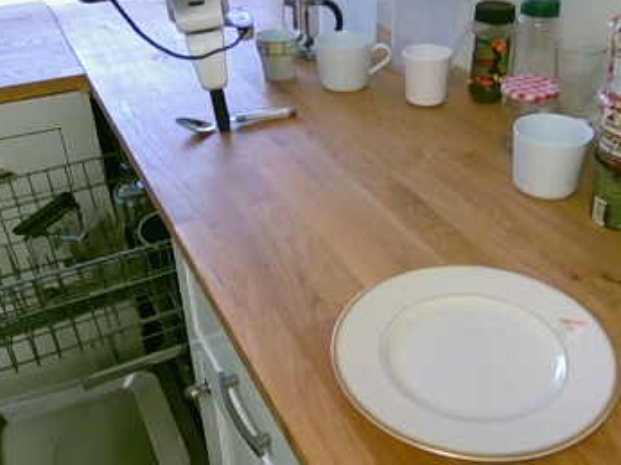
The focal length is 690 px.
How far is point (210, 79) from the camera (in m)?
0.937
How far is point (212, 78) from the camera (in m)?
0.937
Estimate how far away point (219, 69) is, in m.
0.934
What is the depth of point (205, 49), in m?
0.919
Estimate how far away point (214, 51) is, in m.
0.922
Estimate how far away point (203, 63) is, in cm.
92.6
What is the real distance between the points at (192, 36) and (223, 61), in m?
0.050
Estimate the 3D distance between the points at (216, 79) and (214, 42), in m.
0.050
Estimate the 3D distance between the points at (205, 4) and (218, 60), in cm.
7.5
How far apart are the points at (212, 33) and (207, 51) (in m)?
0.025
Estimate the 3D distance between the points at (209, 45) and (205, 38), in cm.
1.0
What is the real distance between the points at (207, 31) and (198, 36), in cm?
1.5
